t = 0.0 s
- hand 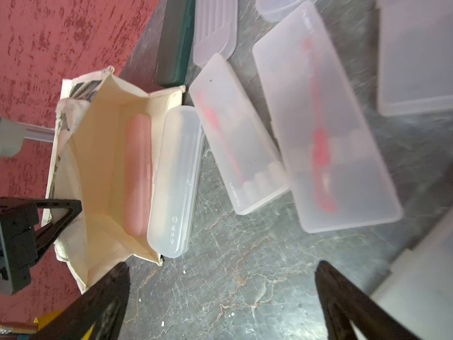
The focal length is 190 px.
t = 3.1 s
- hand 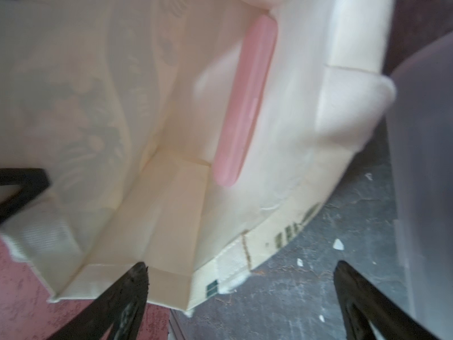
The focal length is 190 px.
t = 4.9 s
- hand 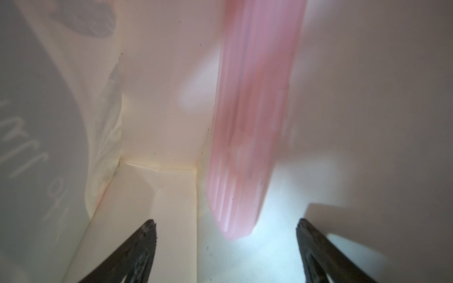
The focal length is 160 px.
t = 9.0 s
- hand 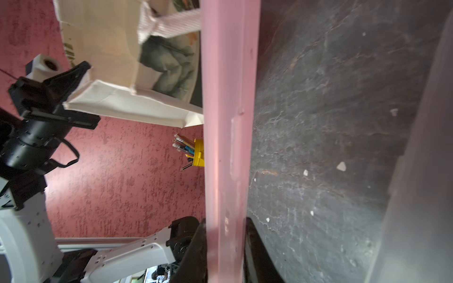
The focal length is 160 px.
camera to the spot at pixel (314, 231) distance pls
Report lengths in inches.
It's roughly 7.2 in from the lens.
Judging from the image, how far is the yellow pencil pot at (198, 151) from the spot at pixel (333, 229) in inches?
That's roughly 16.1 in.
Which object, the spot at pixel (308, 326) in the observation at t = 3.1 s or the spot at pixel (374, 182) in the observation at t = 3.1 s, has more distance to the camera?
I'd go with the spot at pixel (308, 326) in the observation at t = 3.1 s.
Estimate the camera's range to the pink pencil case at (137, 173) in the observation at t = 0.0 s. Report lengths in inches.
Estimated at 14.1 in.
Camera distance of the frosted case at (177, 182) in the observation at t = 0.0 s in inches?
Roughly 11.4 in from the viewpoint.
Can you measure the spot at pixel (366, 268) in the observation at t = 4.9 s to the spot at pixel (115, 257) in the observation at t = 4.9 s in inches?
Straight line: 4.3 in.
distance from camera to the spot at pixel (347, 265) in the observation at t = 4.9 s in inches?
Approximately 2.5 in.
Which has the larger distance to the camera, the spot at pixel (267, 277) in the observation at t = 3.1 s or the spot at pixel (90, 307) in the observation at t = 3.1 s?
The farther one is the spot at pixel (267, 277) in the observation at t = 3.1 s.
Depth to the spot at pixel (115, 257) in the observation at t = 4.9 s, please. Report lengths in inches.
About 2.7 in.
